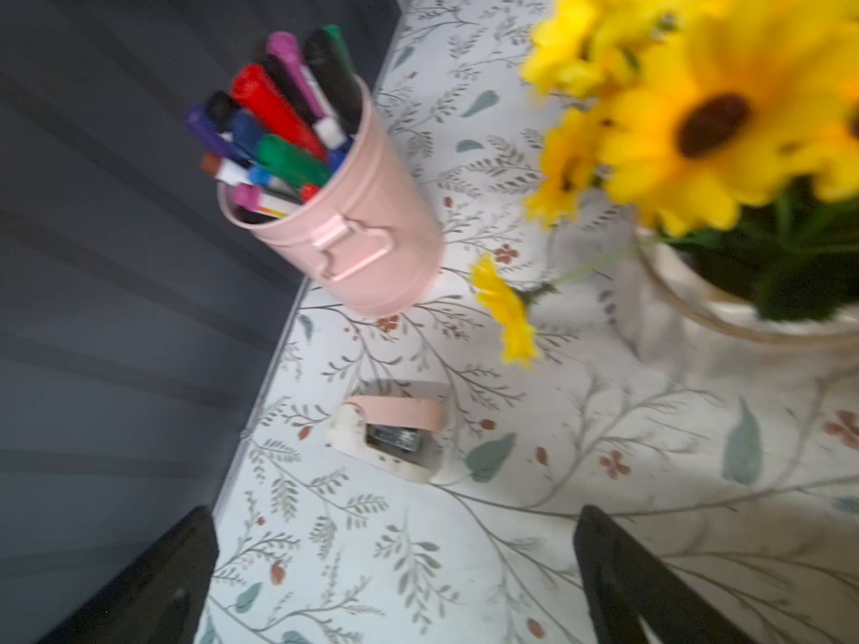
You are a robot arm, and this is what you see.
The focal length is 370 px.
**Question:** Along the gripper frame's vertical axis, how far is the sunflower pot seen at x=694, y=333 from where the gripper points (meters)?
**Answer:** You'd move 0.023 m up.

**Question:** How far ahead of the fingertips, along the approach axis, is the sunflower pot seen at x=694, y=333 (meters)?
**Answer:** That'd be 0.054 m.

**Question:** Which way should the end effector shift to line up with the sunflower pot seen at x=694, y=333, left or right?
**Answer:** It's right for the sunflower pot seen at x=694, y=333.

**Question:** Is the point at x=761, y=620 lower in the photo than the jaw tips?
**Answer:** Yes.

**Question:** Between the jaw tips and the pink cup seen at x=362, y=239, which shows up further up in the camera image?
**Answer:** In the camera image, the pink cup seen at x=362, y=239 appears further up.

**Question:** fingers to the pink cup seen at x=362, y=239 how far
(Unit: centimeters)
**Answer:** approx 13.0 cm

